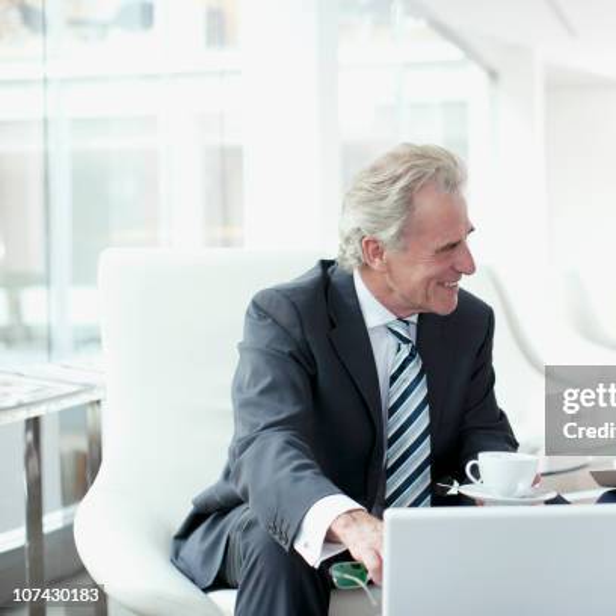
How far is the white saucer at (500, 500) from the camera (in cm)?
335.0
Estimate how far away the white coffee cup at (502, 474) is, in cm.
335.5
